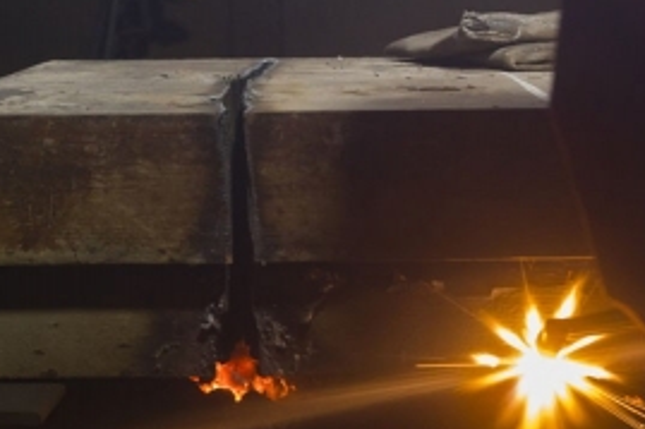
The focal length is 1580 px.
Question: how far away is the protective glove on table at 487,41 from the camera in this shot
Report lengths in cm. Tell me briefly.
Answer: Measured from the camera, the protective glove on table at 487,41 is 221.7 cm away.

